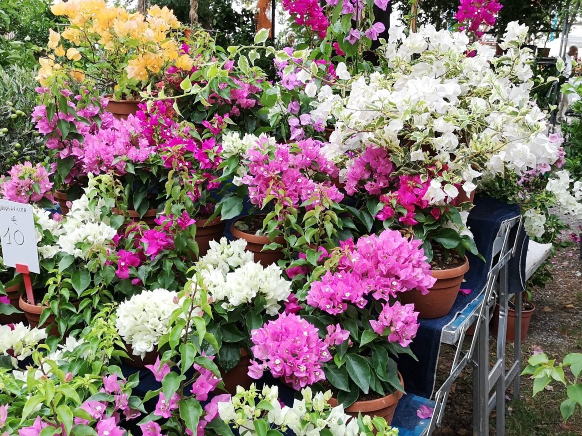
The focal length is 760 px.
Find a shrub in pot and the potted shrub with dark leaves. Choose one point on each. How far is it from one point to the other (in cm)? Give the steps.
Shrub in pot: pixel (349, 324), depth ~ 180.3 cm
Potted shrub with dark leaves: pixel (239, 303), depth ~ 177.1 cm
Difference across the image ~ 26.5 cm
Depth difference = 180.3 - 177.1 = 3.2 cm
Total distance = sqrt(difference across the image**2 + depth difference**2) = sqrt(26.5**2 + 3.2**2) = 26.7 cm
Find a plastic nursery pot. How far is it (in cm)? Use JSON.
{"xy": [375, 404], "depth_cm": 174.8}
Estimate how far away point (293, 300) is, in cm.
188.0
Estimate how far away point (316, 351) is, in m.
1.69
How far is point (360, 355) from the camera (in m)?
1.79
